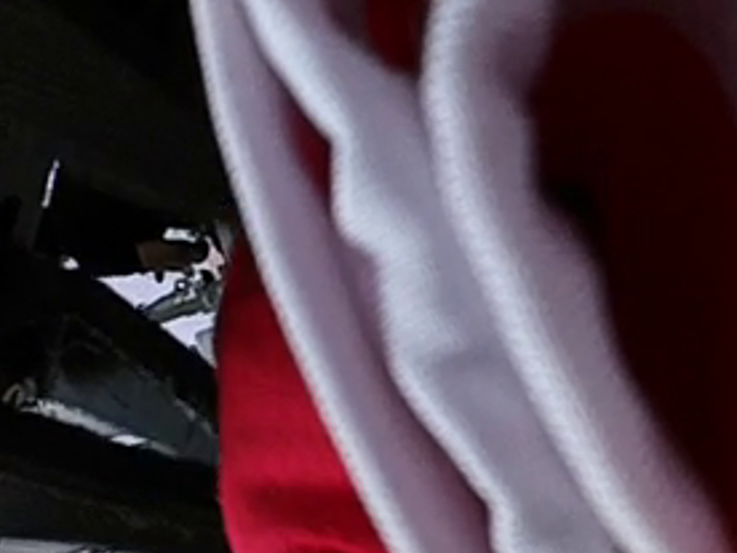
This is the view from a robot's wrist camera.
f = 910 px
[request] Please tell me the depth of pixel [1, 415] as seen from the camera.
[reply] about 3.9 in
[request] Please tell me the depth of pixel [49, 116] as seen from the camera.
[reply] about 3.1 in
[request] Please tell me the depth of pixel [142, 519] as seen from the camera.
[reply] about 3.9 in
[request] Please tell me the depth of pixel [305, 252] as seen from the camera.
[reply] about 2.4 in
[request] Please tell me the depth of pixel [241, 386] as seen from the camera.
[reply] about 3.3 in
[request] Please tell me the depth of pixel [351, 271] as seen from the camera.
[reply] about 2.4 in
